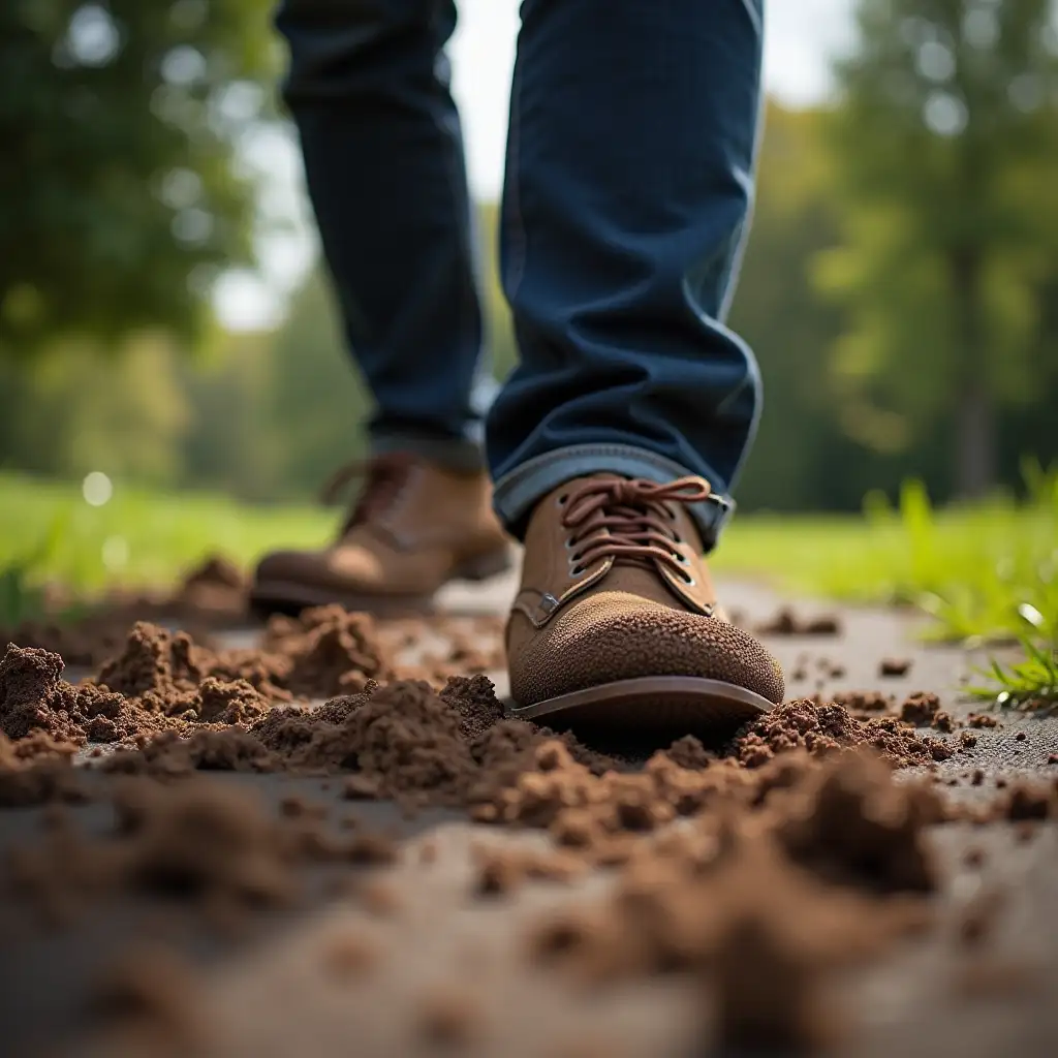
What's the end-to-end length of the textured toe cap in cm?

10.4 centimeters

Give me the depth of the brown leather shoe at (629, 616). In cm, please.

67.0 centimeters

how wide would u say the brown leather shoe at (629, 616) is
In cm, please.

11.7 centimeters

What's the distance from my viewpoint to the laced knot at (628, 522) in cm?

73.7 centimeters

